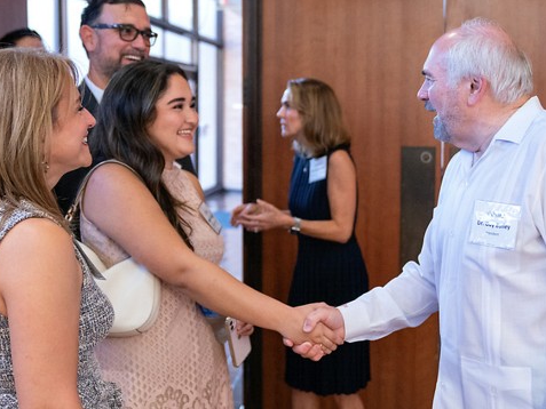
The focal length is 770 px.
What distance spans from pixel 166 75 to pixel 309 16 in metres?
1.32

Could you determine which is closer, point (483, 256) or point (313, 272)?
point (483, 256)

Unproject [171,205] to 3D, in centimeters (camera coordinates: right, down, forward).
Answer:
(-29, 0, 217)

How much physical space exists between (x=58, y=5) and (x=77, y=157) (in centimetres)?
555

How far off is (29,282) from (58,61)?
44 centimetres

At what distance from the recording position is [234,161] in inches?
640

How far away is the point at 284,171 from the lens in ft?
11.6

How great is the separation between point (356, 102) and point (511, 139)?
1.74 metres

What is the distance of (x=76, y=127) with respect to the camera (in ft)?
5.00

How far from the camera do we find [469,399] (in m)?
1.75

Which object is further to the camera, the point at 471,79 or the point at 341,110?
the point at 341,110

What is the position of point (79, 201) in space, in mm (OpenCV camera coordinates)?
(-525, -8, 2105)

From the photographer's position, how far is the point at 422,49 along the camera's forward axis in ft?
10.9

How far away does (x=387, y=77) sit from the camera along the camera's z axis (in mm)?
3362

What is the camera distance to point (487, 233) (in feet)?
5.46

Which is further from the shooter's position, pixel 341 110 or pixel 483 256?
pixel 341 110

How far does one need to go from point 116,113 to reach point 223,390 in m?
0.88

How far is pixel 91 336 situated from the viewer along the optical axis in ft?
5.01

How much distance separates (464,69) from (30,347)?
112 centimetres

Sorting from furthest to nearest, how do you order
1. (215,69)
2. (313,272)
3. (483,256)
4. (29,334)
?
(215,69)
(313,272)
(483,256)
(29,334)

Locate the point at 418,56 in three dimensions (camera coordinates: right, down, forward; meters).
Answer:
(0.63, -0.64, 3.32)

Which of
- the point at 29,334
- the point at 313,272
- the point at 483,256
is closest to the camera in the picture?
the point at 29,334

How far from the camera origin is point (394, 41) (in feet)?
11.0
